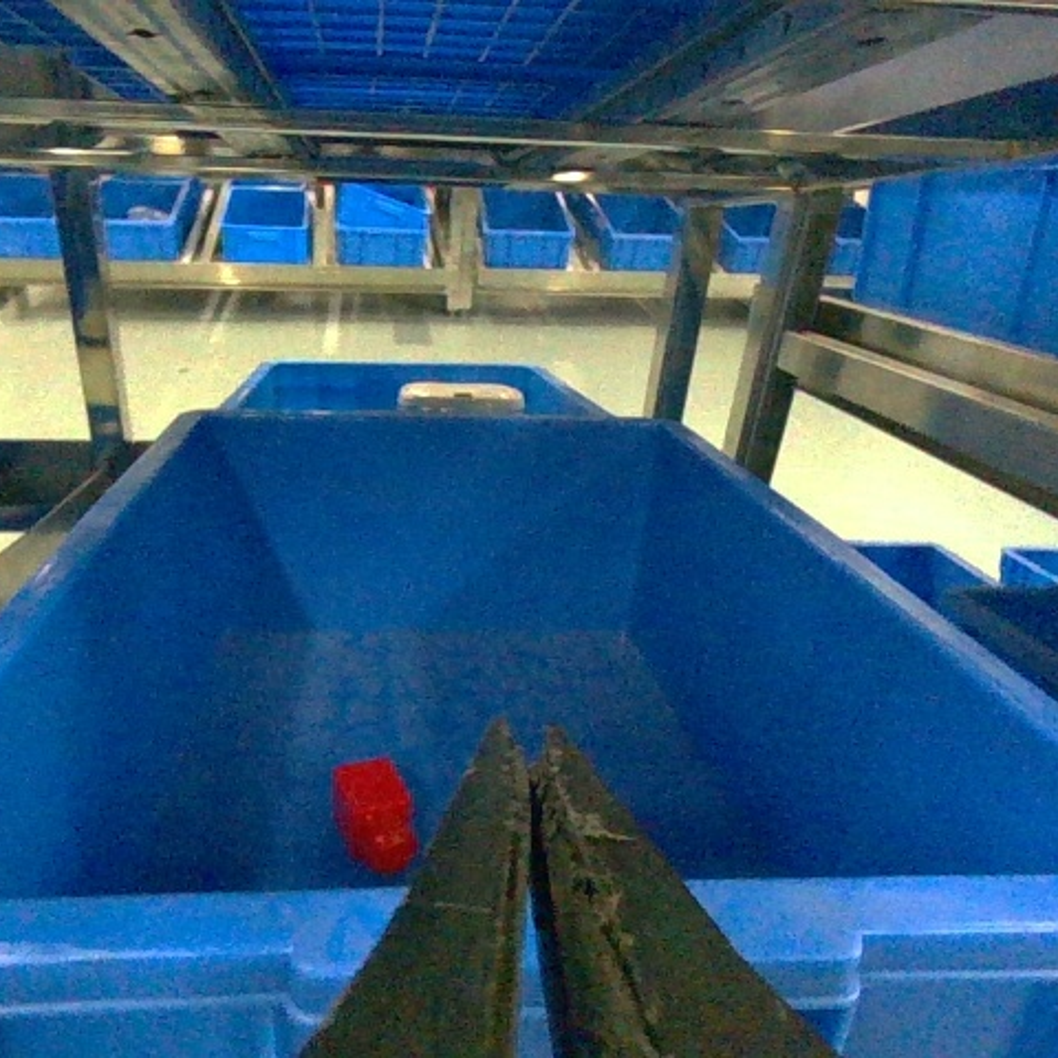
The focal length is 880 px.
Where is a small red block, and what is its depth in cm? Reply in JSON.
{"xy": [369, 787], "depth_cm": 44.8}
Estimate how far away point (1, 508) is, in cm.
100.5
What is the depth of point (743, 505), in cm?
49.4
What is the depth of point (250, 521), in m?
0.645
